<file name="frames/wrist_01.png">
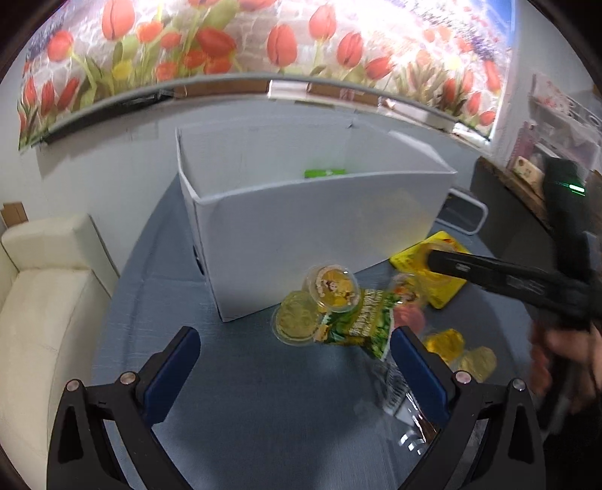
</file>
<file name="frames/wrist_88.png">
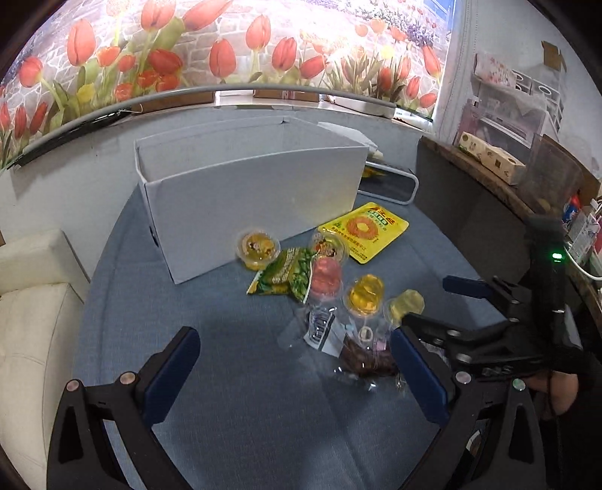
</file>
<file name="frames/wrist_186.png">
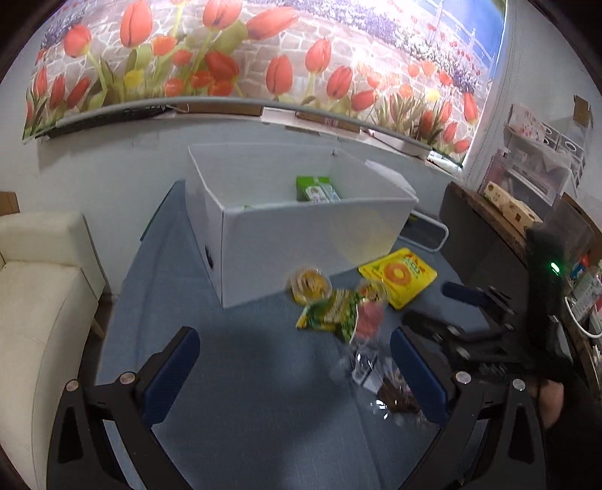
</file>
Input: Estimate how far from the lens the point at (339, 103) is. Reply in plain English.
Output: From where the picture was taken, the point at (339, 103) is about 46.5 cm away.
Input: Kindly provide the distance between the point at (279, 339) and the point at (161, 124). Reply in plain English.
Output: The real-world distance between the point at (279, 339) and the point at (161, 124) is approximately 54.0 cm.
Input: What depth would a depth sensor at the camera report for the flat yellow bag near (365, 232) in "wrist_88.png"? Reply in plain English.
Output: The camera sees the flat yellow bag near (365, 232) in "wrist_88.png" at a depth of 31.2 cm.
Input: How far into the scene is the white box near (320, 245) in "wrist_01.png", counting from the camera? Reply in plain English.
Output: From the lens, the white box near (320, 245) in "wrist_01.png" is about 18.3 cm away.
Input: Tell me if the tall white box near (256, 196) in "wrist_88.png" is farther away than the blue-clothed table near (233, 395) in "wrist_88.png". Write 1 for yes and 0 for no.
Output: 1
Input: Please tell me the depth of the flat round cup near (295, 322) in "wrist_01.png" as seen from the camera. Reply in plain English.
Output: The distance from the camera to the flat round cup near (295, 322) in "wrist_01.png" comes out to 18.8 cm.
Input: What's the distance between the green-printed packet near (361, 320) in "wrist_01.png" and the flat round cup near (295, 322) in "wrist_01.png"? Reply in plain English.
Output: Between the green-printed packet near (361, 320) in "wrist_01.png" and the flat round cup near (295, 322) in "wrist_01.png", the distance is 5.4 cm.
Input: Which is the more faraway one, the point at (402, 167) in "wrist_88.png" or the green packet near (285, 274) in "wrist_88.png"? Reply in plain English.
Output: Ranking the point at (402, 167) in "wrist_88.png" and the green packet near (285, 274) in "wrist_88.png" by depth, the farther comes out as the point at (402, 167) in "wrist_88.png".
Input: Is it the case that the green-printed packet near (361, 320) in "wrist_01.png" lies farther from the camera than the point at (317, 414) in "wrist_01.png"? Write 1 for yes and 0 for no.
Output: 1
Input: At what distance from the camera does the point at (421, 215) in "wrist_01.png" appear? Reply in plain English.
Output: In camera coordinates, the point at (421, 215) in "wrist_01.png" has a depth of 24.0 cm.
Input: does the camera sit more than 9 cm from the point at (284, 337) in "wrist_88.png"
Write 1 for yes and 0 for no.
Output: 1
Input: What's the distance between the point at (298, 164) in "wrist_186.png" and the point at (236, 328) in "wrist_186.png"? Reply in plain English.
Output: Going straight from the point at (298, 164) in "wrist_186.png" to the point at (236, 328) in "wrist_186.png" covers 30.8 cm.
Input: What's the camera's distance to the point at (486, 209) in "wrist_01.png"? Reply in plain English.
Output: Relative to the camera, the point at (486, 209) in "wrist_01.png" sits at a depth of 29.9 cm.
